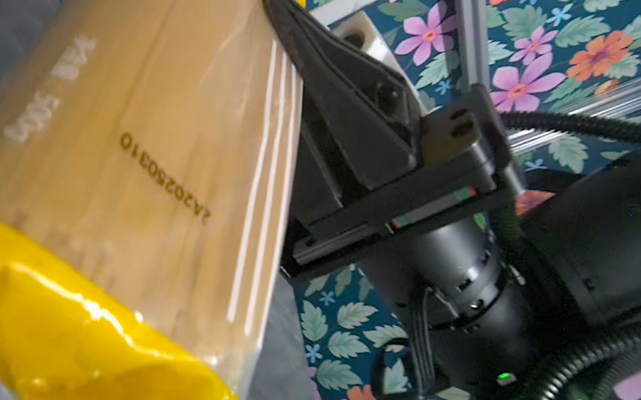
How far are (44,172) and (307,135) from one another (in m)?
0.121

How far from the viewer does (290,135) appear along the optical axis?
150 mm

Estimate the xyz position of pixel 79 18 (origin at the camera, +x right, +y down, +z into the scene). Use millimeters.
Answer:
(-58, -41, 108)

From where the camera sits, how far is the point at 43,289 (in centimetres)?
6.3

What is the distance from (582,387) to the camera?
0.236 metres

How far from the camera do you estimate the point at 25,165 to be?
0.074 metres

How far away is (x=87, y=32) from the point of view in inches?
4.14

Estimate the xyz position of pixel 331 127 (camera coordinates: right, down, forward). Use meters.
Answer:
(0.002, -0.025, 0.187)

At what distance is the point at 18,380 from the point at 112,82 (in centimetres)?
6.2

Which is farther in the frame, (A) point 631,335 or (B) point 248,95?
(A) point 631,335

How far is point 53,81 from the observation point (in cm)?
9.0

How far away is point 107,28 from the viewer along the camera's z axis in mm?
109

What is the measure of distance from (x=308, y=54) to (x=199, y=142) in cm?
7.8

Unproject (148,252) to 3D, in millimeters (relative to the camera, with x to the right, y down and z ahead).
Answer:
(-33, 9, 86)

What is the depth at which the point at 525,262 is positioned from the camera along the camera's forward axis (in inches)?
9.79

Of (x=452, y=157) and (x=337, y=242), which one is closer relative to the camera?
(x=452, y=157)

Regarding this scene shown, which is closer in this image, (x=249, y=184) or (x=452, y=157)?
(x=249, y=184)

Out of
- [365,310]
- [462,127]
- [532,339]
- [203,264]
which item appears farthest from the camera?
[365,310]

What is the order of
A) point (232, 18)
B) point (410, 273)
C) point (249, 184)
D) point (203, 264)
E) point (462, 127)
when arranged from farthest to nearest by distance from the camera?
point (410, 273) > point (462, 127) > point (232, 18) > point (249, 184) > point (203, 264)

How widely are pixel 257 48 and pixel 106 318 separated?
4.21 inches

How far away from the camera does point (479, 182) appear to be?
185 millimetres

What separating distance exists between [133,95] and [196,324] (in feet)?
0.165

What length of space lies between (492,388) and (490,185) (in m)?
0.110
